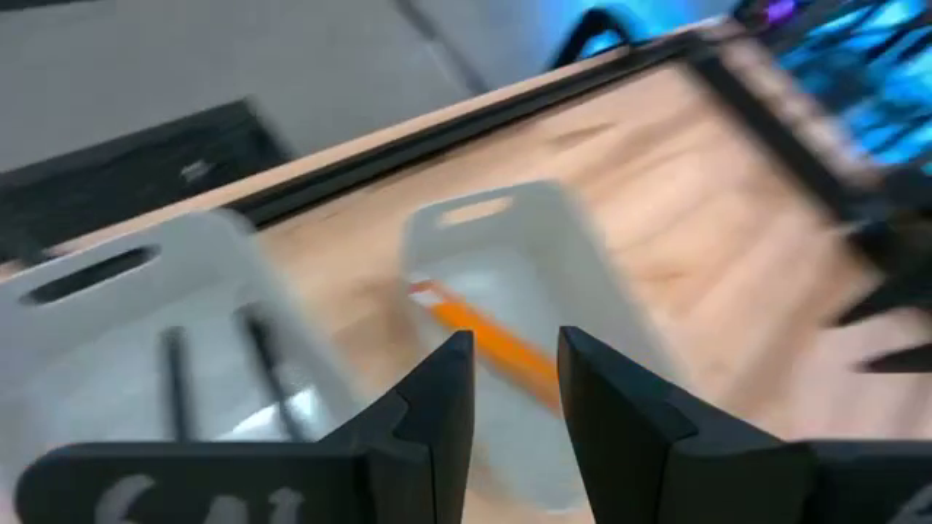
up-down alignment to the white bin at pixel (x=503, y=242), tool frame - 62 mm down
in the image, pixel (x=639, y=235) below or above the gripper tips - Above
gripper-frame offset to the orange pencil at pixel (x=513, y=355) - 18 mm to the right, then 114 mm down, then 189 mm forward
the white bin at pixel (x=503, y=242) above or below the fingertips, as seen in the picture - Above
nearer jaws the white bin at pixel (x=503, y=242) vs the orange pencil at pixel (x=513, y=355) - The orange pencil
